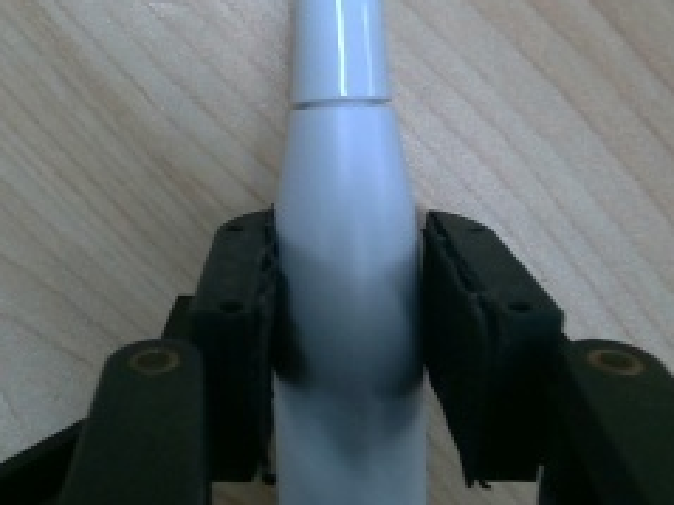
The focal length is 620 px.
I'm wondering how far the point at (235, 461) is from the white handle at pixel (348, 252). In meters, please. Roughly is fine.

0.03 m

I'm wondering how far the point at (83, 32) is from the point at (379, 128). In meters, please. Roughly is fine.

0.06 m

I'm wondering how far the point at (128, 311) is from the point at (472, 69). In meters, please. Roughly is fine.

0.08 m

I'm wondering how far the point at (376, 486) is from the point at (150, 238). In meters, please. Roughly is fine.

0.06 m

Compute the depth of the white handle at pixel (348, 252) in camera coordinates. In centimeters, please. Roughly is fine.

8 cm

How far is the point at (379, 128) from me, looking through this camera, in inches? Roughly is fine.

3 in

